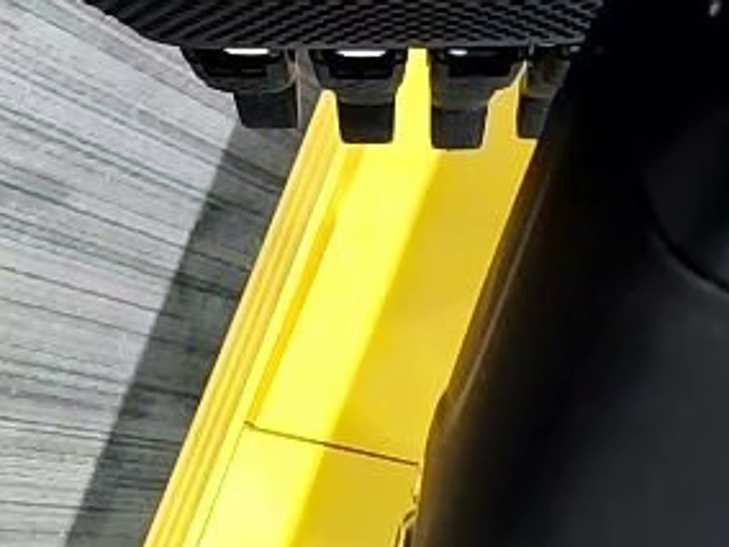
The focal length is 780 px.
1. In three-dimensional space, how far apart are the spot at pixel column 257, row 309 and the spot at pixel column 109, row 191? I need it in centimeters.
About 17.4 centimeters.
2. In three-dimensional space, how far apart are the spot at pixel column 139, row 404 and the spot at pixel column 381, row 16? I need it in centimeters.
About 64.4 centimeters.
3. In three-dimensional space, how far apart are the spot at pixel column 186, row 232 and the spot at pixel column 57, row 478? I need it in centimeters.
About 21.7 centimeters.
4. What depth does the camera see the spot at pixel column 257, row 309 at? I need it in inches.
Looks like 21.6 inches.
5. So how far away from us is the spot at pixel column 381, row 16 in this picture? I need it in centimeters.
Maybe 8.3 centimeters.
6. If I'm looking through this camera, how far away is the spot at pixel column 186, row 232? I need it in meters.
0.674 meters.
